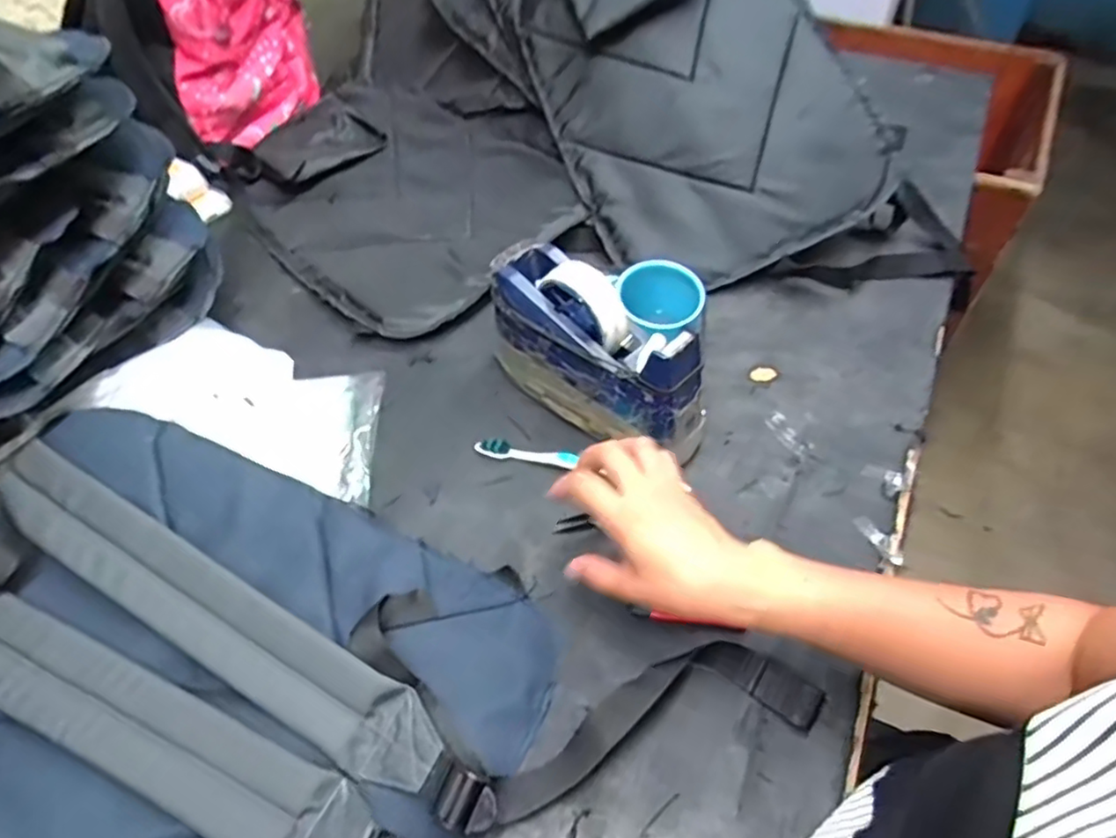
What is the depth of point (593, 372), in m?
0.516
